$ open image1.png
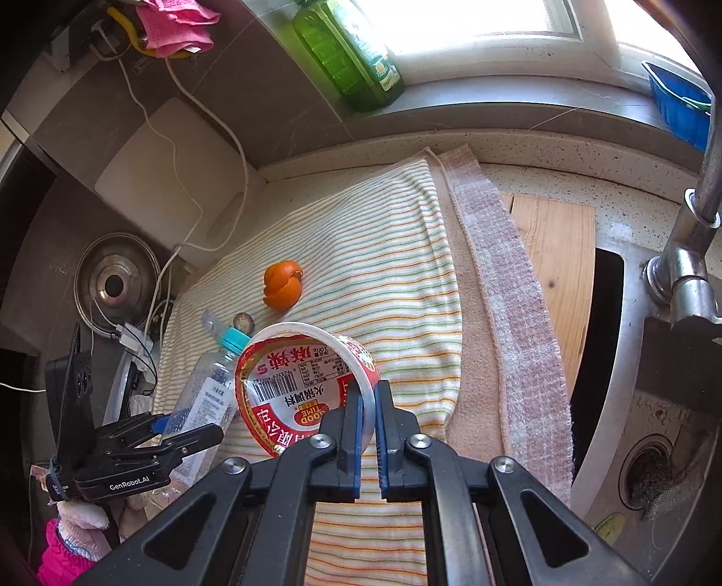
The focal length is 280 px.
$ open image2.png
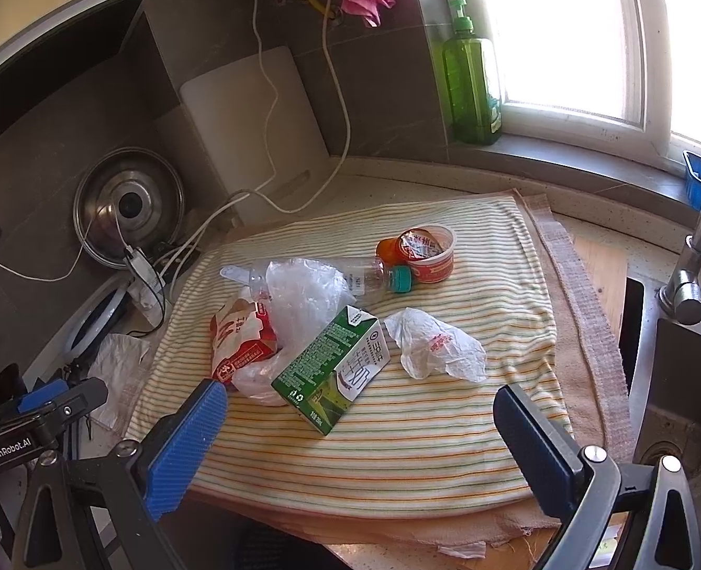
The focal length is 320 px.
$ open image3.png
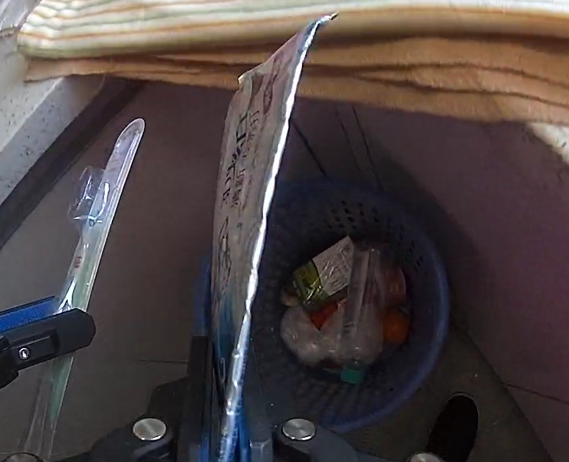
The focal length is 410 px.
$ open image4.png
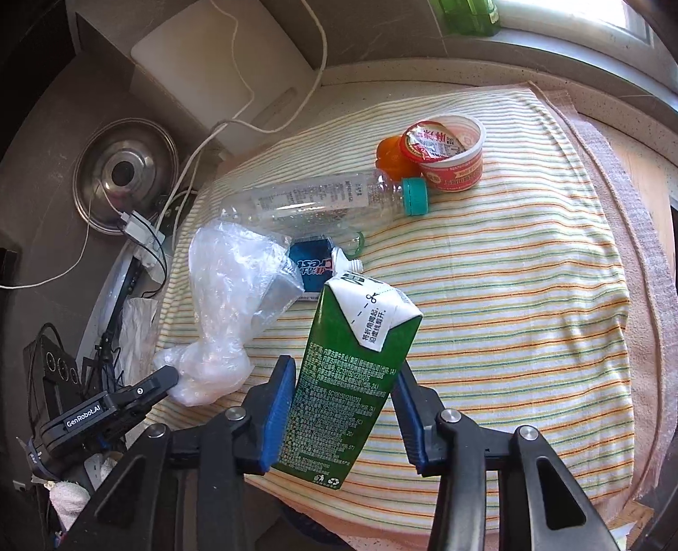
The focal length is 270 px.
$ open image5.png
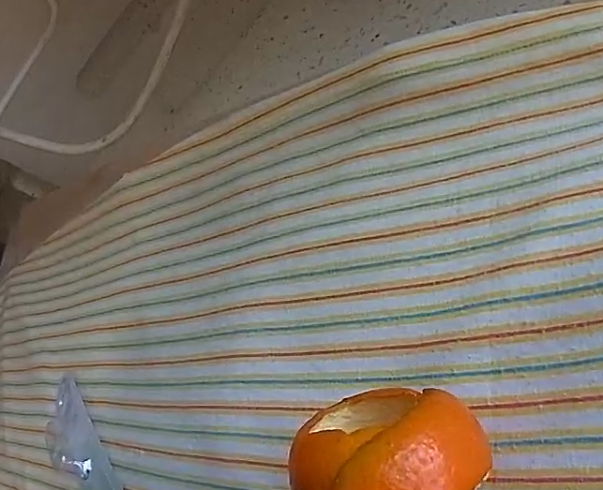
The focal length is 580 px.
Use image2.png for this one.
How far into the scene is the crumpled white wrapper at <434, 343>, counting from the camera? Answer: ~30.4 cm.
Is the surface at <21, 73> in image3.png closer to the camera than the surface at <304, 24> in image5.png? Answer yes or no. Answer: Yes.
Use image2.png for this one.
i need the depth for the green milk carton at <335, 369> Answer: ~26.1 cm.
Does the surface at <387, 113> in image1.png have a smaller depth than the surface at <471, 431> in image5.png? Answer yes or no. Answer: No.
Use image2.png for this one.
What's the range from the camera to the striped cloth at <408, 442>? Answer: ~25.1 cm.
